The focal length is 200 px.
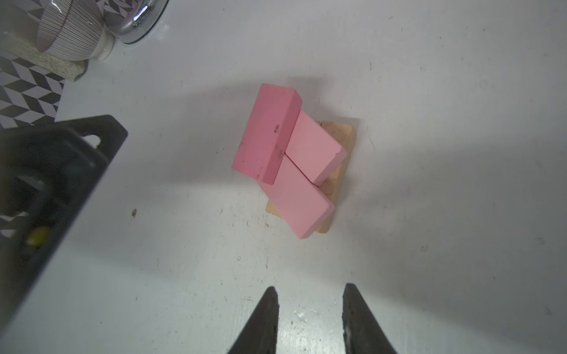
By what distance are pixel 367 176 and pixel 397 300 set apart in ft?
0.248

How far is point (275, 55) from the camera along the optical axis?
19.0cm

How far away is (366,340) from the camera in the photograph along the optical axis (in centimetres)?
6.1

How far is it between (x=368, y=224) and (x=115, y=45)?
455 millimetres

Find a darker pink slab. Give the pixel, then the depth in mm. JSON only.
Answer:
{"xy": [265, 135], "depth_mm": 135}

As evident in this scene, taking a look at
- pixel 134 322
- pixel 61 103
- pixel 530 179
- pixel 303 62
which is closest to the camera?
pixel 530 179

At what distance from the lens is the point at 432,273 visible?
11.8 cm

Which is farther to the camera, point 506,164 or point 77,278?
point 77,278

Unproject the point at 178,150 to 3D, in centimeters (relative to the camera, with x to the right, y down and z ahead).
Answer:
(-13.2, -3.4, 22.0)

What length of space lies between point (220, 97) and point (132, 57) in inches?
8.18

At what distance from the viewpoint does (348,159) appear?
0.473 feet

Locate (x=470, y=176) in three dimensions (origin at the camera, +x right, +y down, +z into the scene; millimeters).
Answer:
(105, -4, 119)

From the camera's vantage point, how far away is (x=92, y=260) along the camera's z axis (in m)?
0.249

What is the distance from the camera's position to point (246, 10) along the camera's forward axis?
0.710 ft

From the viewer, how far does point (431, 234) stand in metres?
0.122

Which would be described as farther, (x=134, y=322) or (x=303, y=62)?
(x=134, y=322)

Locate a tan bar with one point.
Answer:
[340,144]

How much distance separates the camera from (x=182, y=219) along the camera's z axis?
0.201m

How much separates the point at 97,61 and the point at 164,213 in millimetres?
327
